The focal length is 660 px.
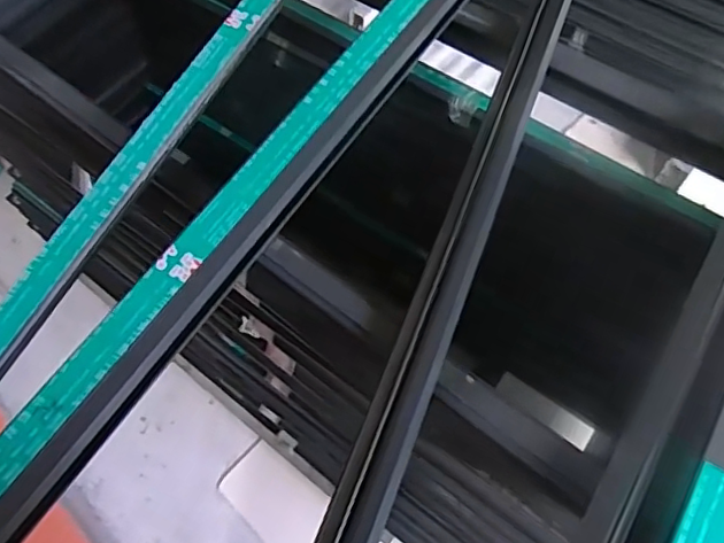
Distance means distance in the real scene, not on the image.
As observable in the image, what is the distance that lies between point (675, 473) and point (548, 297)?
87.4cm

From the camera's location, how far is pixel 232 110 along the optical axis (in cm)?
141.1

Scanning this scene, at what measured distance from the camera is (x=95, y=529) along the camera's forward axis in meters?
1.384

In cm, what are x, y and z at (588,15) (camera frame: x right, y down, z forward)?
(54.9, -63.9, 163.7)

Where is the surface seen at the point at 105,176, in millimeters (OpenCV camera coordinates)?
(-309, -115, 745)

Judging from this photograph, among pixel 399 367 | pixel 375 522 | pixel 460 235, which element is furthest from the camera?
pixel 460 235

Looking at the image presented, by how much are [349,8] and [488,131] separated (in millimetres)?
1266

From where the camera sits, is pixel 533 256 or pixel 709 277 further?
pixel 533 256

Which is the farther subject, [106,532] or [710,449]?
[106,532]

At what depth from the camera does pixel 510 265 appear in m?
1.492

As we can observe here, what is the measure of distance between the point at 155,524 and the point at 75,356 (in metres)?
0.864

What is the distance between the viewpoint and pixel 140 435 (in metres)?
1.474

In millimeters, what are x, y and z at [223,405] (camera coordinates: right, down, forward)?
(-323, 299, 1497)

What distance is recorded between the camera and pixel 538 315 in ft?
4.966

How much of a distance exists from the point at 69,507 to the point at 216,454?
32.5 cm

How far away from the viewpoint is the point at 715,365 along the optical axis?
0.678 meters

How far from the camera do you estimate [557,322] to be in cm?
150.7

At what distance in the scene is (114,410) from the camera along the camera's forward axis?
0.640 m

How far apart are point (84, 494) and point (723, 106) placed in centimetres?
169.5

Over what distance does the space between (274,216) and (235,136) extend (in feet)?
2.589

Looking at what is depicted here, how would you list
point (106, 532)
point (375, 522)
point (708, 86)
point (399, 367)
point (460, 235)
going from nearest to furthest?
point (375, 522) < point (399, 367) < point (460, 235) < point (106, 532) < point (708, 86)

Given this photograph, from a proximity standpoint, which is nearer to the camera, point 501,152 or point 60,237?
point 60,237

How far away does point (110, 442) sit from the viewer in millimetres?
1455
